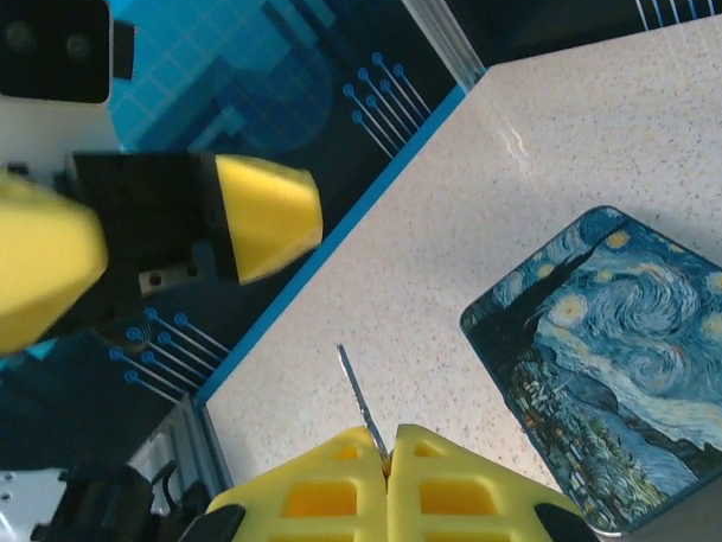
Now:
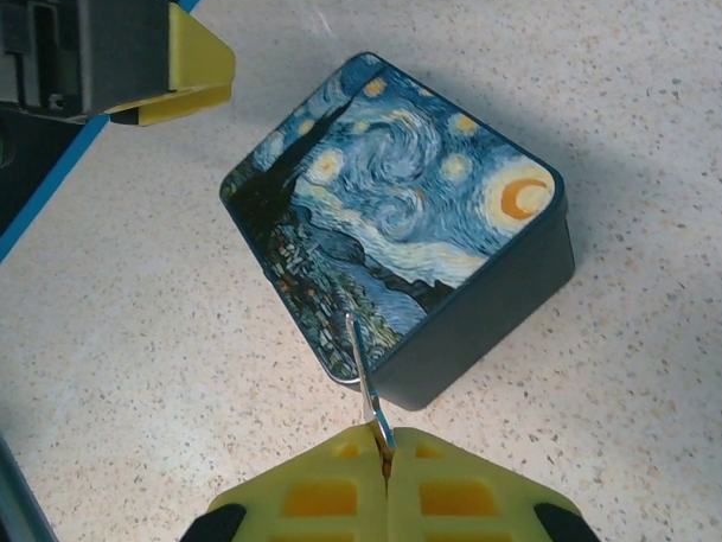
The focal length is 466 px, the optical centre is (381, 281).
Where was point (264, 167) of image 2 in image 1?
[504, 304]
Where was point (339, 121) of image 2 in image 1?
[581, 268]
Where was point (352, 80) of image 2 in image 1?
[592, 230]
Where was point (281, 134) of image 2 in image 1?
[520, 275]
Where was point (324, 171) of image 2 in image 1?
[567, 314]
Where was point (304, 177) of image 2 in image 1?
[546, 318]
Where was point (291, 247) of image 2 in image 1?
[535, 383]
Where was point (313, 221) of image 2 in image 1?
[558, 361]
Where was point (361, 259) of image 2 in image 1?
[613, 407]
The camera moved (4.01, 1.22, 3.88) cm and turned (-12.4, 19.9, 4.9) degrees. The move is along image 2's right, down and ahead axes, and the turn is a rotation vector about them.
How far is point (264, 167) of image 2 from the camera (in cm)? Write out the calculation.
In image 1: (504, 304)
Lens distortion: small
Without the rotation = (504, 304) rotated by (12.4, -19.9, -4.9) degrees = (337, 199)
Disparity in x = 337 - 264 = 73 px
Pixels from centre = 337 - 381 = -44 px
Depth = (focal length · move right - pixels from centre · move ahead) / disparity = (466 · 4.01 - (-44) · 3.88) / 73 = (1868.66 - (-170.72)) / 73 = 2039.38 / 73 = 27.9 cm
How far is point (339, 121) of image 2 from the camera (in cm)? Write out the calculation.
In image 1: (581, 268)
Lens distortion: small
Without the rotation = (581, 268) rotated by (12.4, -19.9, -4.9) degrees = (405, 160)
Disparity in x = 405 - 339 = 66 px
Pixels from centre = 405 - 381 = 24 px
Depth = (focal length · move right - pixels from centre · move ahead) / disparity = (466 · 4.01 - 24 · 3.88) / 66 = (1868.66 - 93.12) / 66 = 1775.54 / 66 = 26.9 cm
